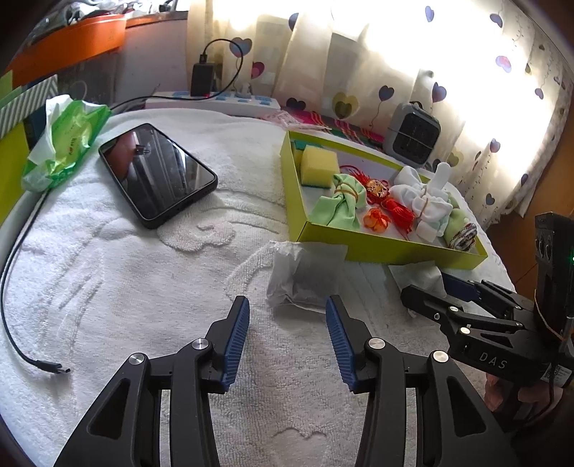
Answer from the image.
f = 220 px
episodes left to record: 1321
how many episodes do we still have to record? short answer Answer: 1321 episodes
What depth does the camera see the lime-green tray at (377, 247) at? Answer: 15.9 centimetres
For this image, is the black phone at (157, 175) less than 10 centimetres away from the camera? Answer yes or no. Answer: no
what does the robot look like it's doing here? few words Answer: sorting small items with grippers
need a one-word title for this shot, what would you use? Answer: Tidying
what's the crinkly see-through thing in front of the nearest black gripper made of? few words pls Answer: clear plastic film
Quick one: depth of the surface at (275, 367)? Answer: 11.4 centimetres
